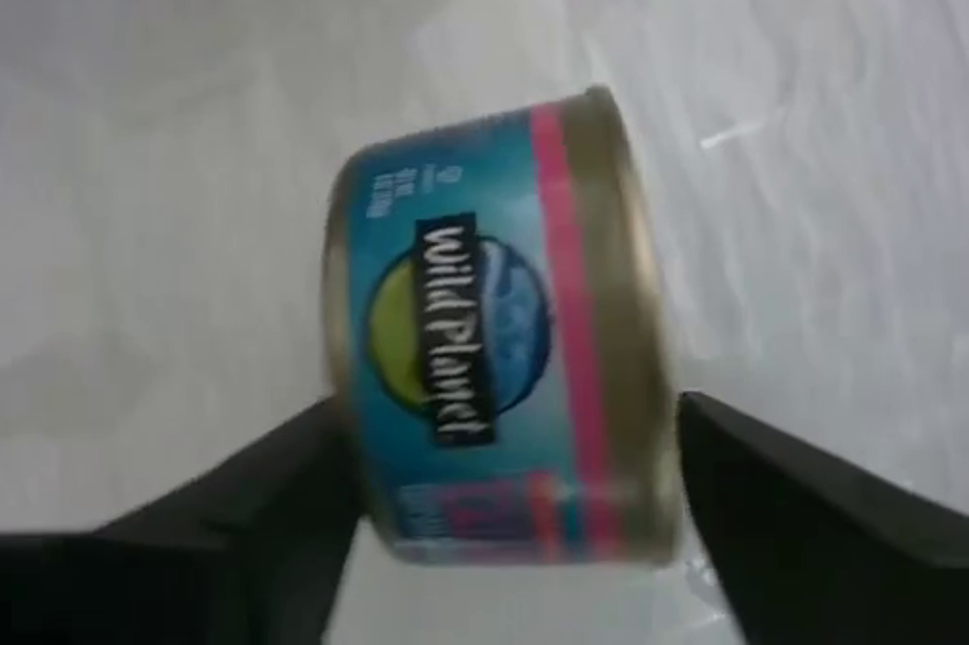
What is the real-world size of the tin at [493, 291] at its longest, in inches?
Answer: Roughly 2.6 in
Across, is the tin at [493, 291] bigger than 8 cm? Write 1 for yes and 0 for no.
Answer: 0
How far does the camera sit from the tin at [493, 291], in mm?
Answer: Roughly 80 mm
